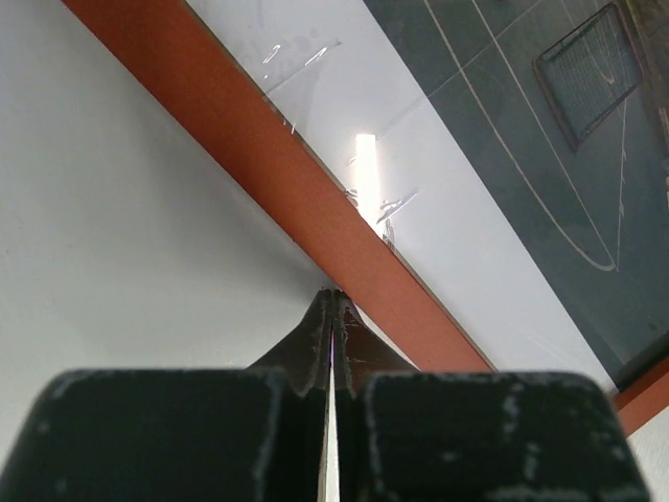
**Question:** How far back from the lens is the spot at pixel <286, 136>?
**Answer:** 13.3 centimeters

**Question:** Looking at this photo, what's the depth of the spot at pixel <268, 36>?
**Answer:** 12.2 centimeters

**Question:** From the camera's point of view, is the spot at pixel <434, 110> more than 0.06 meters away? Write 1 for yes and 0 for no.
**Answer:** 1

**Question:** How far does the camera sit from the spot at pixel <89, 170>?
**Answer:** 11.7 centimeters

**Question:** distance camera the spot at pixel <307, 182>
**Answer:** 13.9 centimeters

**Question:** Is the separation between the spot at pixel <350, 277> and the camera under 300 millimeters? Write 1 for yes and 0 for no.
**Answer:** 1

